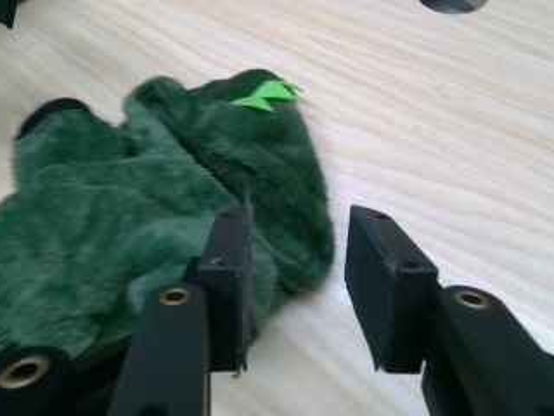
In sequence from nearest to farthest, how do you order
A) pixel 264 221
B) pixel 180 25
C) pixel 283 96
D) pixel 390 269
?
pixel 390 269 → pixel 264 221 → pixel 283 96 → pixel 180 25

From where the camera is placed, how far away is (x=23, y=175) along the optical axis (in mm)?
182

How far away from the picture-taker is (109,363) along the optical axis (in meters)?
0.059

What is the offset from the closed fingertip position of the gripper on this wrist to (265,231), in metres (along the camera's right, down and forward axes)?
(-0.010, 0.004, 0.063)

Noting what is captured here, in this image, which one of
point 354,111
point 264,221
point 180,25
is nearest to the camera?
point 264,221

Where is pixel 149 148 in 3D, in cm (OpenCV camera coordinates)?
(-6.4, -3.0, 18.5)

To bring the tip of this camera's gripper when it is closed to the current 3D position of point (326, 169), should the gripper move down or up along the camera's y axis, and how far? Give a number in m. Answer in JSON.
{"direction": "up", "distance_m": 0.028}

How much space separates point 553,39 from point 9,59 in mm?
383

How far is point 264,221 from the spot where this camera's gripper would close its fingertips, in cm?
6.5

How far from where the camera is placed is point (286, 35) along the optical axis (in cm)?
26.8

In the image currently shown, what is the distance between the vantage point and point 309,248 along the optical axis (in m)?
0.174

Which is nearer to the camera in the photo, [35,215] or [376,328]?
[376,328]

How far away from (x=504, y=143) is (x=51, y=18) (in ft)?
1.130

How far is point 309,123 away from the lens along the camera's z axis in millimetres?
227

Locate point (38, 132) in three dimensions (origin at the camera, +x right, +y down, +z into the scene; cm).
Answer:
(-12.1, -3.8, 18.6)

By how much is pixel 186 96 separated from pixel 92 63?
122mm

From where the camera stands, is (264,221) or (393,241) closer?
(393,241)

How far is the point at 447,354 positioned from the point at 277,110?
0.148 meters

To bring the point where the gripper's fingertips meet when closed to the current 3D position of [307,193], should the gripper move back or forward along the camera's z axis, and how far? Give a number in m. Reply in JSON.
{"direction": "forward", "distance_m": 0.063}

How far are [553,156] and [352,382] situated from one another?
159mm

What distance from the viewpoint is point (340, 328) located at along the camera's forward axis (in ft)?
0.558

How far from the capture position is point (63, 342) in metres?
0.143

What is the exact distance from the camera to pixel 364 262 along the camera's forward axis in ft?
0.288

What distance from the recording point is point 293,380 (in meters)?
0.161

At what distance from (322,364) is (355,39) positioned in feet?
0.692

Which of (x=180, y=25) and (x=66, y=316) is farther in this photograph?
(x=180, y=25)

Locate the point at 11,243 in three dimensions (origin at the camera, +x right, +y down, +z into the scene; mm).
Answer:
(-107, 14, 147)
